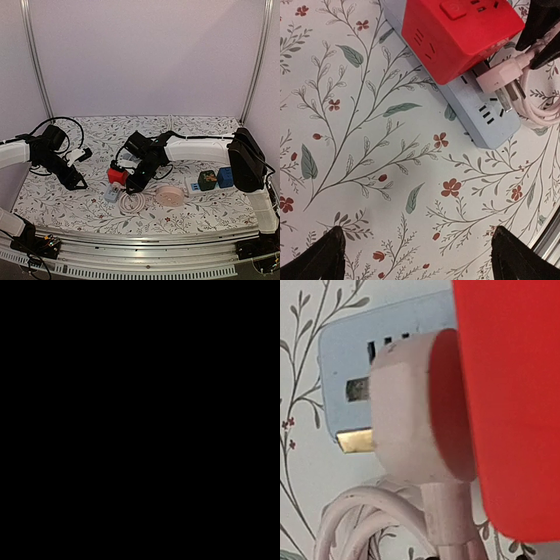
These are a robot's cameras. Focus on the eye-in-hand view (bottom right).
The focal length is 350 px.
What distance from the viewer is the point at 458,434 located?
0.07 meters

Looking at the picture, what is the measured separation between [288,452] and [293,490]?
0.02 metres

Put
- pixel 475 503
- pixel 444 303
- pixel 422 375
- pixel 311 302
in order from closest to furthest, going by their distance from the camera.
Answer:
pixel 422 375, pixel 444 303, pixel 475 503, pixel 311 302

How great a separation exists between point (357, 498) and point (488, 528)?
0.05 metres

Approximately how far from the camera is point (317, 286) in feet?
0.50

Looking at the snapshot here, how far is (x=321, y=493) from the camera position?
0.16 metres

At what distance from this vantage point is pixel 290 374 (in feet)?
0.53

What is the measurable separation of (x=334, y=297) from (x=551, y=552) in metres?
0.14

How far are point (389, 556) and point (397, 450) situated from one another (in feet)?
0.32

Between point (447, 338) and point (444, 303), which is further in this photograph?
point (444, 303)

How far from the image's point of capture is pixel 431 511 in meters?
0.07

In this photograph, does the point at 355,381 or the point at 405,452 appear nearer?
the point at 405,452

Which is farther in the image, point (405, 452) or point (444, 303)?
point (444, 303)

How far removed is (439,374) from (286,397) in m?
0.12

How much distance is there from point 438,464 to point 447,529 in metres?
0.02

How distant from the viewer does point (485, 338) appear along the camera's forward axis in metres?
0.04

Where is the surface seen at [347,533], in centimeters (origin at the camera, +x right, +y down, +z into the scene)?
(-3.4, 5.3, 15.6)

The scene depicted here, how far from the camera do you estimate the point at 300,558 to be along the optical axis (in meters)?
0.17

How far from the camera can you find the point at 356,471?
0.15 metres

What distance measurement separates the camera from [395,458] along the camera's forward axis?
0.221ft

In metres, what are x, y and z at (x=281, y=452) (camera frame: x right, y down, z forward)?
(-0.070, 0.017, 0.168)

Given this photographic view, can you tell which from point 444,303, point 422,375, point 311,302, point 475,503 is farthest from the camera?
point 311,302

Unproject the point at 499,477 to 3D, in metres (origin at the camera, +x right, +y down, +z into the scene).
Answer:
(0.009, 0.007, 0.038)
